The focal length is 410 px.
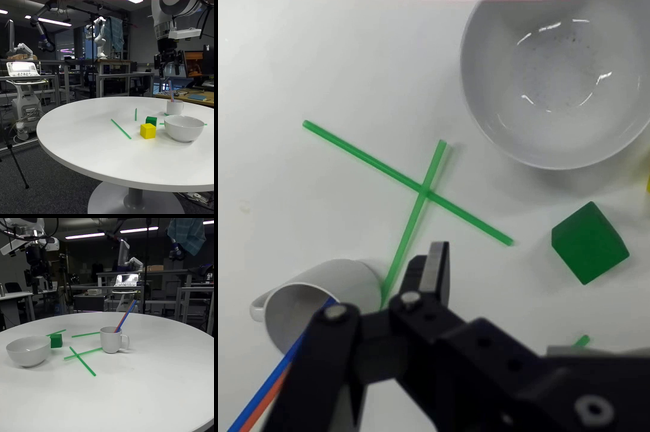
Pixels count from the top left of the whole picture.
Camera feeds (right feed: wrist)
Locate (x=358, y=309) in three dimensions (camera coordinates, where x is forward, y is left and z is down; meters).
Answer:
(0.115, 0.020, 0.026)

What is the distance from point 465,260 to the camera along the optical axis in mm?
439

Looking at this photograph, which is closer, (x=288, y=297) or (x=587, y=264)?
(x=587, y=264)

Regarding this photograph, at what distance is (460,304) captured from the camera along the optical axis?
0.45m

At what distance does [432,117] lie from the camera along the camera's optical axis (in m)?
0.41

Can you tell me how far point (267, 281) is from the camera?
517 millimetres

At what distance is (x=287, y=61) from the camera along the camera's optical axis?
43.8 cm

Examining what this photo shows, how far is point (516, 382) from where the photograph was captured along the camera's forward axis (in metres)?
0.08

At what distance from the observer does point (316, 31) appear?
1.382 ft

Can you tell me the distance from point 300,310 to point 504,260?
222 mm

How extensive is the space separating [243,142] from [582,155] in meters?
0.36

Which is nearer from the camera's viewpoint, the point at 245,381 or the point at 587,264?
the point at 587,264

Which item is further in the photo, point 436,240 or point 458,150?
point 436,240

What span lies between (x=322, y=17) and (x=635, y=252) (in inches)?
15.14

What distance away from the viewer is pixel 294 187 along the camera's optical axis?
0.47 meters

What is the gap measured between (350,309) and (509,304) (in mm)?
346

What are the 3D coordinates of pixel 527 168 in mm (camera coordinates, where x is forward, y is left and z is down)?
(396, -93, -47)
